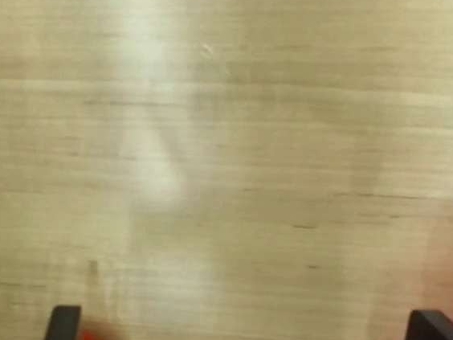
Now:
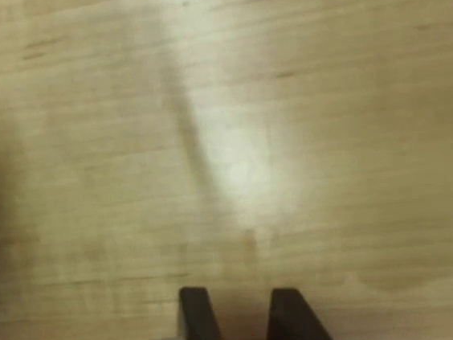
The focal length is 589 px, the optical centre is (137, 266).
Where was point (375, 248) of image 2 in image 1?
[177, 288]
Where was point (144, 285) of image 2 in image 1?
[14, 290]
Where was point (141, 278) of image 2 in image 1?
[13, 284]
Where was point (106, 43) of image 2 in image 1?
[9, 109]
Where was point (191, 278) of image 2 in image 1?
[49, 290]
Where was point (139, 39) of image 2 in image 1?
[33, 112]
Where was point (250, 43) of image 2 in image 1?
[110, 132]
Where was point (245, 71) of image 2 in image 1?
[104, 150]
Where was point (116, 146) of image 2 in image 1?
[7, 184]
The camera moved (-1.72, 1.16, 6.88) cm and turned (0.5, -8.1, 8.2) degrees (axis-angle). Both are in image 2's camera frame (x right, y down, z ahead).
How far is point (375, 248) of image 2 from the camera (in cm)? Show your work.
In image 1: (177, 288)
Lens distortion: small
Without the rotation = (177, 288) rotated by (-0.5, 8.1, -8.2) degrees = (265, 282)
Disparity in x = 265 - 375 = -110 px
Pixels from centre = 265 - 137 = 128 px
Depth = (focal length * move right - pixels from centre * move ahead) / disparity = (589 * (-1.72) - 128 * 6.88) / (-110) = (-1013.08 - 880.64) / (-110) = -1893.72 / (-110) = 17.2 cm
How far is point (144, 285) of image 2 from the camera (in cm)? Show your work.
In image 1: (14, 290)
Lens distortion: small
Without the rotation = (14, 290) rotated by (-0.5, 8.1, -8.2) degrees = (104, 306)
Disparity in x = 104 - 144 = -40 px
Pixels from centre = 104 - 137 = -33 px
Depth = (focal length * move right - pixels from centre * move ahead) / disparity = (589 * (-1.72) - (-33) * 6.88) / (-40) = (-1013.08 - (-227.04)) / (-40) = -786.04 / (-40) = 19.7 cm
